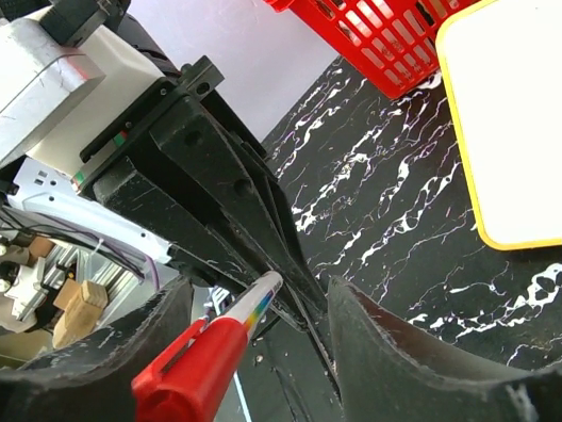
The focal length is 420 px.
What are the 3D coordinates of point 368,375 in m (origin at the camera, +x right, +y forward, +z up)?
(0.014, 0.065, -0.026)

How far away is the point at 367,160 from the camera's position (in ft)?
1.907

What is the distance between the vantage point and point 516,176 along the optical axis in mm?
360

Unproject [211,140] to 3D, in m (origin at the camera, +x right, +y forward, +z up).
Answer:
(-0.028, 0.168, 0.028)

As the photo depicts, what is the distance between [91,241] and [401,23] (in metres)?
0.655

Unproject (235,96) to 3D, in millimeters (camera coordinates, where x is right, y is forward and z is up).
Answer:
(-83, 771, 208)

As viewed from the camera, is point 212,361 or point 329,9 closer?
point 212,361

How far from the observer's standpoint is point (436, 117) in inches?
20.94

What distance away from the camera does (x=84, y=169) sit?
0.168 metres

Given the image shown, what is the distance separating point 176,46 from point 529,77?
53.8 cm

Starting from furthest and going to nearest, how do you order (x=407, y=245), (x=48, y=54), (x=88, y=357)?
(x=407, y=245), (x=48, y=54), (x=88, y=357)

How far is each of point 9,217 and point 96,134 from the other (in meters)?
0.679

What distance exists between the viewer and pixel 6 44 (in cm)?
11.1

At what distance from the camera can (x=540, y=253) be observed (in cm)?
37.4

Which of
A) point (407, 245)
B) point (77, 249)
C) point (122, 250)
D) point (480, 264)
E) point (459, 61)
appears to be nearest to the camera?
point (459, 61)

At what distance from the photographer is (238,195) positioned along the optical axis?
7.25 inches

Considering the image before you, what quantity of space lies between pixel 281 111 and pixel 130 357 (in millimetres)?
765

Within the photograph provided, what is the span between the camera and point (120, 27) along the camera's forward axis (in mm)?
221

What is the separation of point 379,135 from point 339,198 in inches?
4.07

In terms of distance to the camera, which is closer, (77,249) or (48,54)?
(48,54)

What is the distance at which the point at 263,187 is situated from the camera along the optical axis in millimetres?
206

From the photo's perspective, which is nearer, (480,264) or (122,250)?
(480,264)

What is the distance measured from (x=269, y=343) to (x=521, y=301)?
29.8cm
